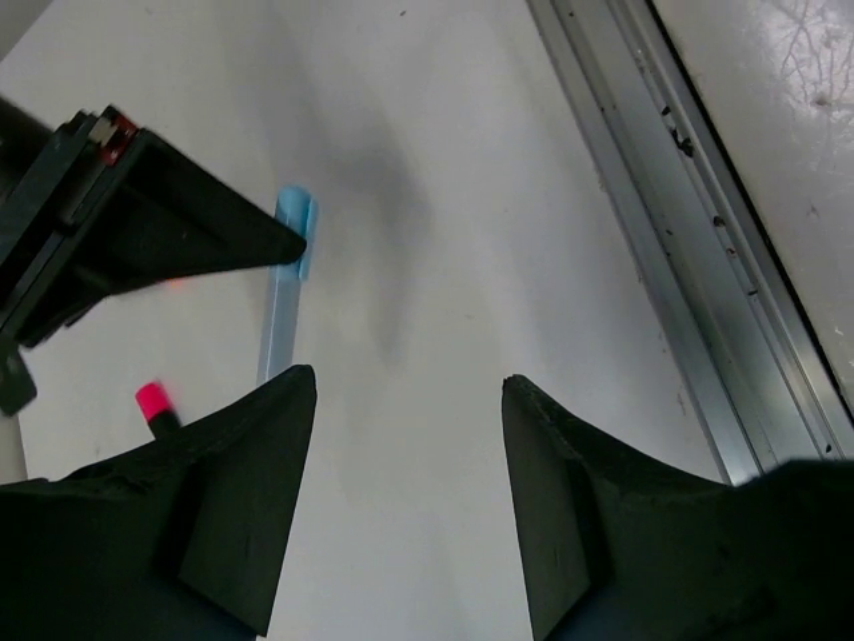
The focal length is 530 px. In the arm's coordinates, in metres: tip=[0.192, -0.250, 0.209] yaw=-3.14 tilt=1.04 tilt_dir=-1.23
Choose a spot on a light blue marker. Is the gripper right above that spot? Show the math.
Light blue marker: at (295, 206)
Going straight down, the gripper lands at: (572, 372)
Gap right in the image ≈ -0.096 m
Gap up in the image ≈ 0.079 m
Image right, in the arm's axes = (cos(yaw), sin(yaw)) = (cos(-3.14), sin(-3.14)) = (-1.000, -0.002)
Image up, in the arm's axes = (-sin(yaw), cos(yaw)) = (0.002, -1.000)
Move = gap right × image right + gap up × image up = -0.096 × (-1.000, -0.002) + 0.079 × (0.002, -1.000) = (0.096, -0.079) m
Target = tip + move = (0.192, -0.250) + (0.096, -0.079) = (0.288, -0.329) m
Distance to move = √(0.096² + (-0.079)²) = 0.124 m
Lined up (within 0.02 m)? 0.124 ≥ 0.02, so no
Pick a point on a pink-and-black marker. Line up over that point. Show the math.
Pink-and-black marker: at (152, 399)
Going straight down, the gripper lands at: (572, 372)
Gap right in the image ≈ -0.380 m
Gap up in the image ≈ -0.033 m
Image right, in the arm's axes = (cos(yaw), sin(yaw)) = (cos(-3.14), sin(-3.14)) = (-1.000, -0.002)
Image up, in the arm's axes = (-sin(yaw), cos(yaw)) = (0.002, -1.000)
Move = gap right × image right + gap up × image up = -0.380 × (-1.000, -0.002) + (-0.033) × (0.002, -1.000) = (0.380, 0.034) m
Target = tip + move = (0.192, -0.250) + (0.380, 0.034) = (0.572, -0.216) m
Distance to move = √(0.380² + 0.034²) = 0.382 m
Lined up before the move (within 0.02 m)? 0.382 ≥ 0.02, so no
